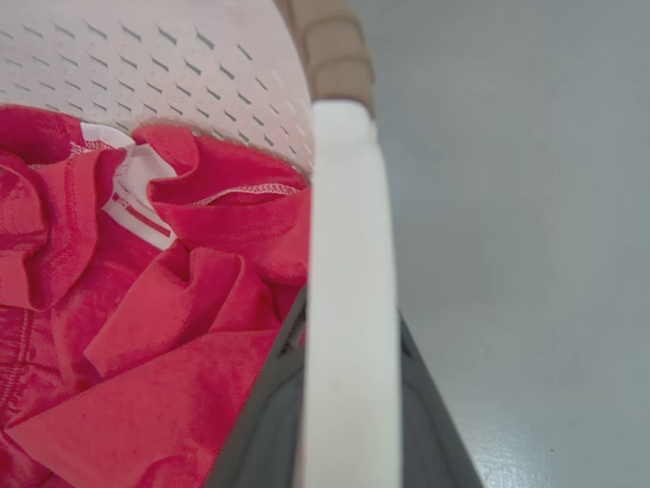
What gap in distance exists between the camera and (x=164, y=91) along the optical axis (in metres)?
0.167

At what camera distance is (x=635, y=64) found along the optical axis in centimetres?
16.6

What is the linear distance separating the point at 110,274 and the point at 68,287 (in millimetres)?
19

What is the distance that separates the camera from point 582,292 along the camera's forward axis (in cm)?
16.2

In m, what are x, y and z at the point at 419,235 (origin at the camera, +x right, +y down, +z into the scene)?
(0.043, -0.004, 0.186)

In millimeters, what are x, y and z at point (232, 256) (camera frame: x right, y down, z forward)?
(-40, 6, 178)

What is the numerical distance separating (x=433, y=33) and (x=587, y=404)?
0.176 m

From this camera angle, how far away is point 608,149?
16.6cm

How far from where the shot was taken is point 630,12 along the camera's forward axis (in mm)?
169

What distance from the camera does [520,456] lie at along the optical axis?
0.162 meters

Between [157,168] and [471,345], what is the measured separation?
0.158 meters

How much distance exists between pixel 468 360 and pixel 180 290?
0.125 meters

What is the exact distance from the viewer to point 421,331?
181mm

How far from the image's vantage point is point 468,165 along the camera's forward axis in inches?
7.20

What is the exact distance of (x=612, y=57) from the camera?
169 millimetres

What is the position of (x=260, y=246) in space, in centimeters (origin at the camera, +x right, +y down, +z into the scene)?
(-2.8, 0.1, 17.9)

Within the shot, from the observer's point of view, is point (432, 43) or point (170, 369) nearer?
point (170, 369)

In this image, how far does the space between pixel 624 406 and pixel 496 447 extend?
5.2 centimetres

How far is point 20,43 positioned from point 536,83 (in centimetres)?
20.8

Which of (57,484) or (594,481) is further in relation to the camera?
(57,484)
